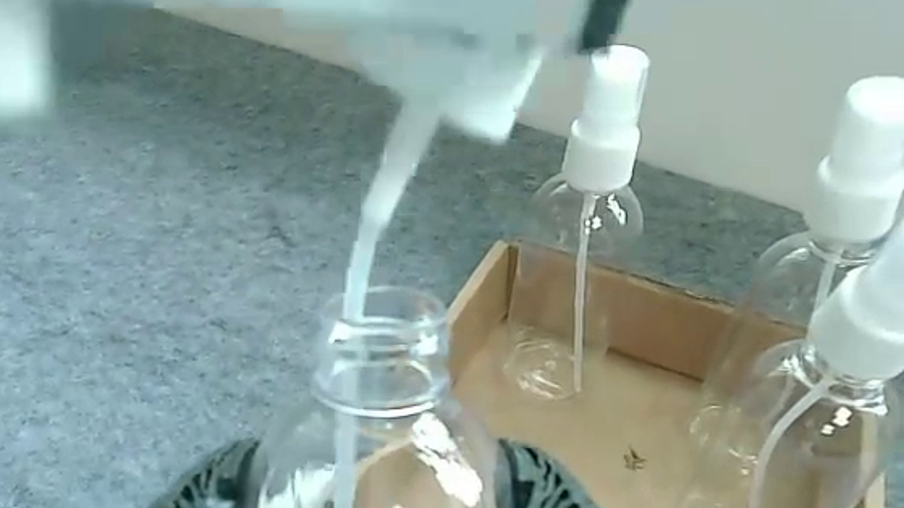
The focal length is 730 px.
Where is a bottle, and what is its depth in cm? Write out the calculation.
Location: (586, 212)
Edge pixels: (530, 205), (637, 237)
Size in the image = sqrt((637 - 530)^2 + (237 - 205)^2) = 112 px
True size: about 3.9 cm
Depth = focal length * true size / size in the image = 730 * 3.9 / 112 = 25.4 cm
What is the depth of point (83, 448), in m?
0.279
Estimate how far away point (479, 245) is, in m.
0.386
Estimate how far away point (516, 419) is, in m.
0.295
